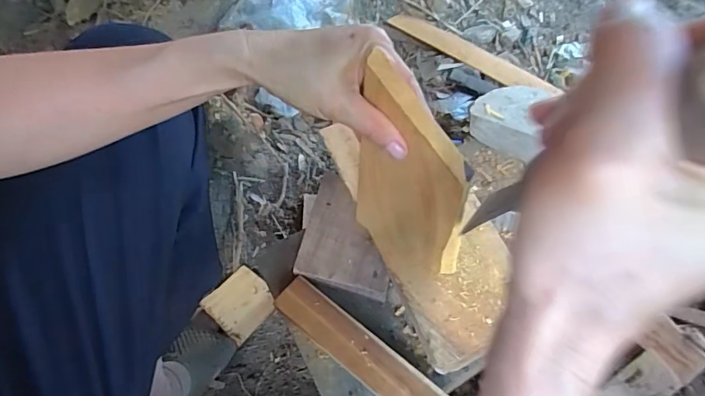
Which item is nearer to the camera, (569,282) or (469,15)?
(569,282)

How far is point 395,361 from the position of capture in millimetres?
449

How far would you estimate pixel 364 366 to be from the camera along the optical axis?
0.456 metres

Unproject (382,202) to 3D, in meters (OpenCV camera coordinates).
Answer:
(0.027, 0.004, 0.428)

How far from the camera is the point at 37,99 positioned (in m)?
0.289

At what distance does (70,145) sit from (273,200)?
398 millimetres

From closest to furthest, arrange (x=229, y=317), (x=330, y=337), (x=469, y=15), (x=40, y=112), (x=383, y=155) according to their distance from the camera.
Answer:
(x=40, y=112)
(x=383, y=155)
(x=330, y=337)
(x=229, y=317)
(x=469, y=15)

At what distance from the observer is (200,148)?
408 millimetres

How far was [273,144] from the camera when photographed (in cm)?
72.5

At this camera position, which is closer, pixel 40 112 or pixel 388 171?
pixel 40 112

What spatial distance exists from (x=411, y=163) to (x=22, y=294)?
12.22 inches

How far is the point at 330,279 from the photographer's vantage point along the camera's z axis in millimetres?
492

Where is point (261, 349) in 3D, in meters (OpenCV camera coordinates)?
(-0.120, 0.202, 0.613)

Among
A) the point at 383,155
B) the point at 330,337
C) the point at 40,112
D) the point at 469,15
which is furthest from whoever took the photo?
the point at 469,15

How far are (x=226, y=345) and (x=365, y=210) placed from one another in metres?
0.281

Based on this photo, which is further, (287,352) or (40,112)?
(287,352)

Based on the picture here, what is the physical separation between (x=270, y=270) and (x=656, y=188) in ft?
1.548

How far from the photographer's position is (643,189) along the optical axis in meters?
0.114

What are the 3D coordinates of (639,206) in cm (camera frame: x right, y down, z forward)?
(7.2, 0.2, 11.6)

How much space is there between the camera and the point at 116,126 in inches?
12.28

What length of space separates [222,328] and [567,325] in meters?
0.533

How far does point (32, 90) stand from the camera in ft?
0.946

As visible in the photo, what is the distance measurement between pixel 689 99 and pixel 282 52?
9.50 inches
